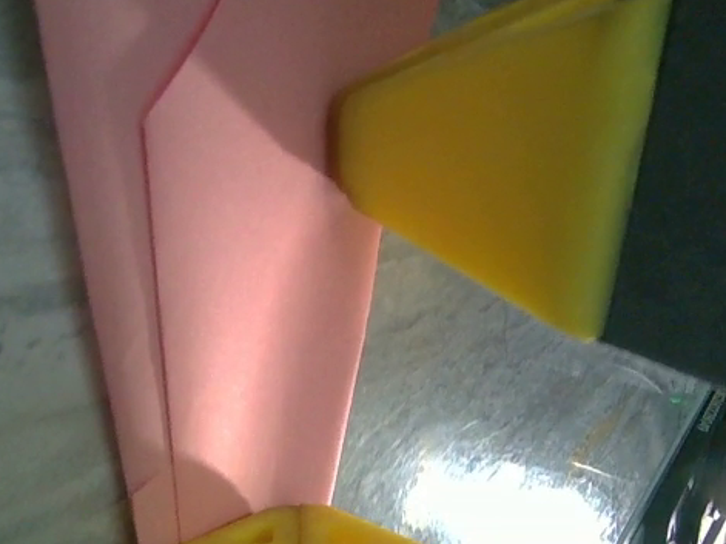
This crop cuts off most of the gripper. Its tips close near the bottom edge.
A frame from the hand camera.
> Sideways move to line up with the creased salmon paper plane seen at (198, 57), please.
left by 1 centimeter
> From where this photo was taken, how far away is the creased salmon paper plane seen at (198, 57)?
7 centimeters
